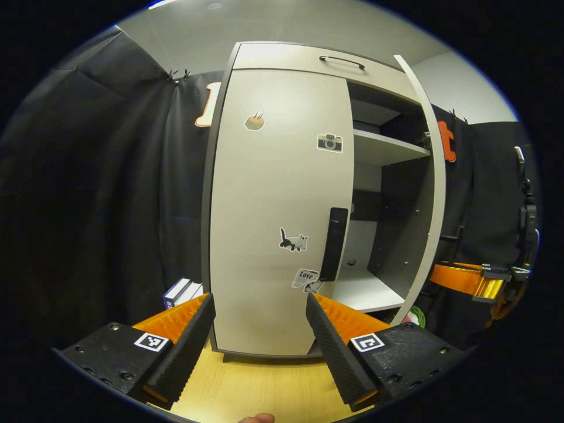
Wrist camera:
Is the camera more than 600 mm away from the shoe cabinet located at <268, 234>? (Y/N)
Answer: N
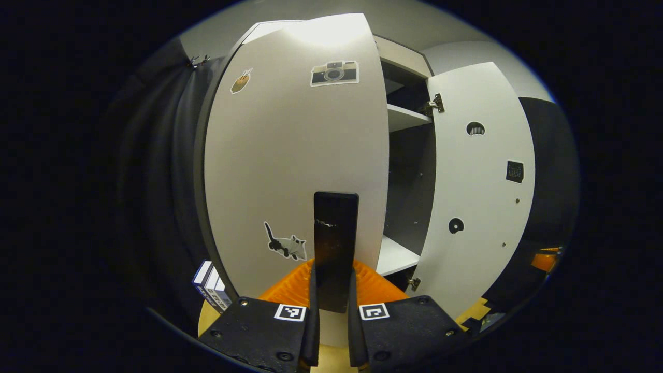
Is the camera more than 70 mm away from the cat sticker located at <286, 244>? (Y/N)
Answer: Y
